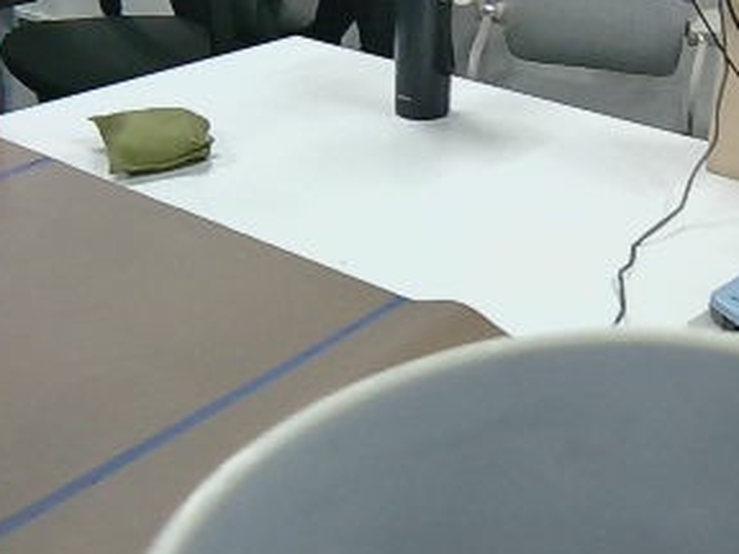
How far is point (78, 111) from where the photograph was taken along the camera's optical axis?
1.484 metres

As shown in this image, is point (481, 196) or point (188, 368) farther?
point (481, 196)

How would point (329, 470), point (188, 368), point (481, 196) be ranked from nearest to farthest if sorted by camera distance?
point (329, 470)
point (188, 368)
point (481, 196)

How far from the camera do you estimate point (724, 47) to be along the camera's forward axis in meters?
1.247

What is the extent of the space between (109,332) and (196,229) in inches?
6.36

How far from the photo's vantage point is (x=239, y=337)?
79.3 centimetres

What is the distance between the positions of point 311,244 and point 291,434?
95.8 centimetres

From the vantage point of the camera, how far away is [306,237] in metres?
1.167

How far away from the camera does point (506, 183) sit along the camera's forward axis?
1.285 m

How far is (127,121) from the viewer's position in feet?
4.379

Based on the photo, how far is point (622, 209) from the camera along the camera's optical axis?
3.996 ft

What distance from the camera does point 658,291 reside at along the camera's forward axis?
1053 millimetres

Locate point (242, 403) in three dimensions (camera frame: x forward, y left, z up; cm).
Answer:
(72.2, 7.4, -7.5)

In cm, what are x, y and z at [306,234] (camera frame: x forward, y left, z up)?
(116.7, 6.0, 4.2)

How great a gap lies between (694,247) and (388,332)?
1.519 feet

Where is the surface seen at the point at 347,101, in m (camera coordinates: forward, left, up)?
(1.534, 0.028, 0.227)

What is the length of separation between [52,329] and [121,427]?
13.1 cm

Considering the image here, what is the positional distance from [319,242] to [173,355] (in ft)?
1.299

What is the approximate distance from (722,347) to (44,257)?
0.772m

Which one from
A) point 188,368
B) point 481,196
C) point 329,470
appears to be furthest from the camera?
point 481,196

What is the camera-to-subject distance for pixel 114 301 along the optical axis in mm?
840
